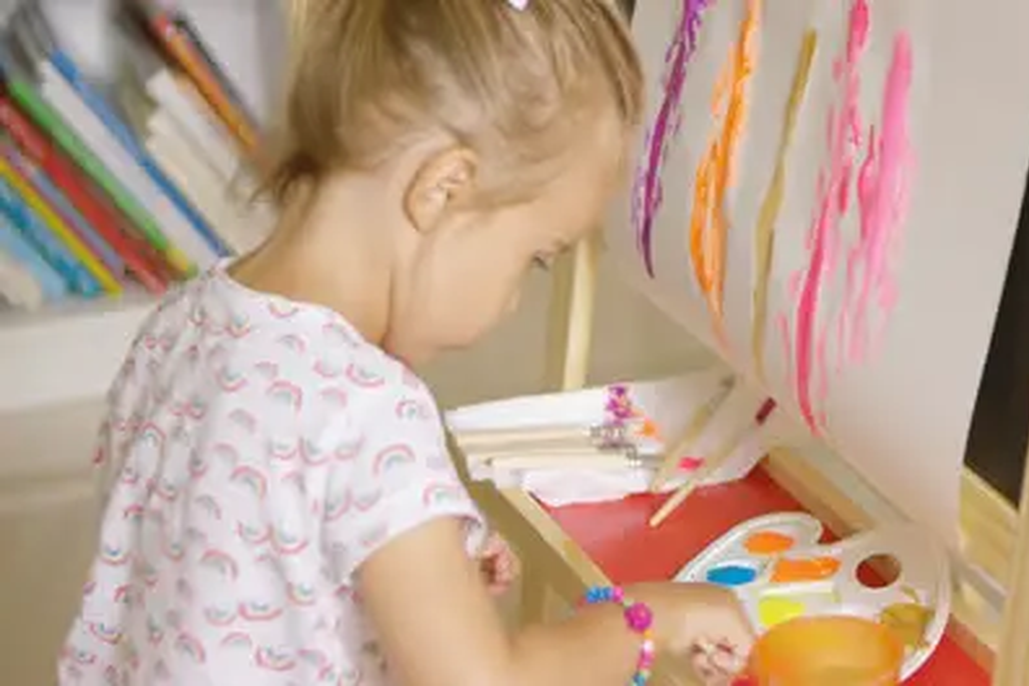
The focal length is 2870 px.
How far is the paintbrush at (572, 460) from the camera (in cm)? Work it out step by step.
Opposite edges: (487, 462), (659, 459)
Actual size across the line of sight ≈ 9.8 cm
Size in pixels = sqrt((659 - 487)^2 + (462 - 459)^2) = 172 px
Depth = focal length * actual size / size in pixels = 2870 * 9.8 / 172 = 163.5 cm
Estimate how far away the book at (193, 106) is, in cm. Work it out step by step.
Opposite edges: (125, 48), (251, 175)
Actual size across the line of sight ≈ 14.9 cm
Size in pixels = sqrt((251 - 125)^2 + (175 - 48)^2) = 179 px
Depth = focal length * actual size / size in pixels = 2870 * 14.9 / 179 = 238.9 cm
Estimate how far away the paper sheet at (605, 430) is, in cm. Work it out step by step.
Opposite edges: (456, 446), (760, 403)
Actual size across the line of sight ≈ 17.8 cm
Size in pixels = sqrt((760 - 456)^2 + (446 - 403)^2) = 307 px
Depth = focal length * actual size / size in pixels = 2870 * 17.8 / 307 = 166.4 cm
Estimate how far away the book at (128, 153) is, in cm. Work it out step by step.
Opposite edges: (41, 60), (209, 260)
Actual size across the line of sight ≈ 21.5 cm
Size in pixels = sqrt((209 - 41)^2 + (260 - 60)^2) = 261 px
Depth = focal length * actual size / size in pixels = 2870 * 21.5 / 261 = 236.4 cm
